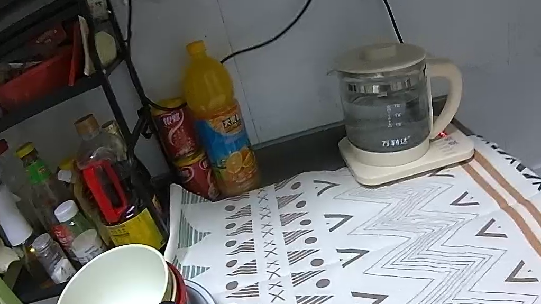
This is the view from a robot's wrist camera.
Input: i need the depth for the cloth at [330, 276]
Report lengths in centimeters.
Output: 50.4
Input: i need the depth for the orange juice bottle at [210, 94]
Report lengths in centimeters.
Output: 59.5
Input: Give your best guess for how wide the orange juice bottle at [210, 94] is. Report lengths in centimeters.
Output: 7.8
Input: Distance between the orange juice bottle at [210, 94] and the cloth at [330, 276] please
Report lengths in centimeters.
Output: 33.5
